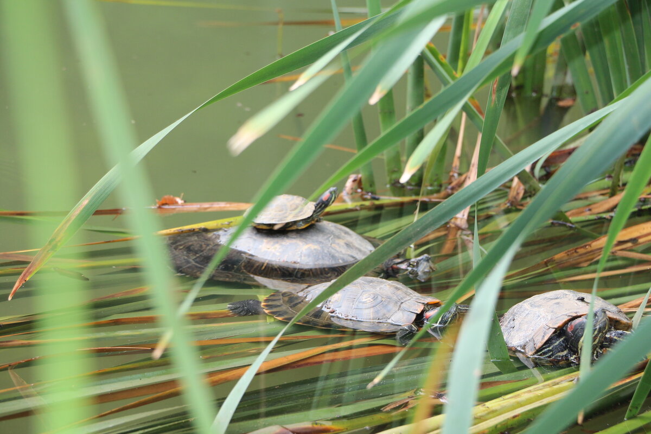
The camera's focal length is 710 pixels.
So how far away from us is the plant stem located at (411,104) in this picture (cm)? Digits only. 102.3
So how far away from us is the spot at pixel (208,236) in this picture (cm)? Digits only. 95.4
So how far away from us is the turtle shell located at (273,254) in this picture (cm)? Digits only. 94.2
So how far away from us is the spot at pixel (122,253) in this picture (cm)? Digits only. 89.2
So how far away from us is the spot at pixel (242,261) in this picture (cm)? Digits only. 93.2
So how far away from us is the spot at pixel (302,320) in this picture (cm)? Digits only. 77.1
